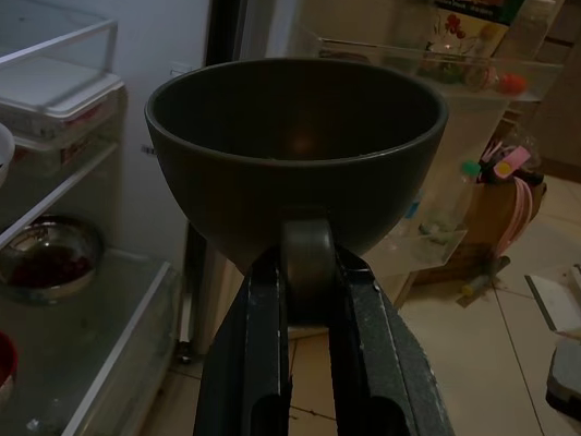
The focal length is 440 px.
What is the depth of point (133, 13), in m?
0.54
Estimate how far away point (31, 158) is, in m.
0.50
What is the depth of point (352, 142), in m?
0.17
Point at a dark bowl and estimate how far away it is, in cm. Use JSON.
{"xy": [268, 141], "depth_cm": 17.6}
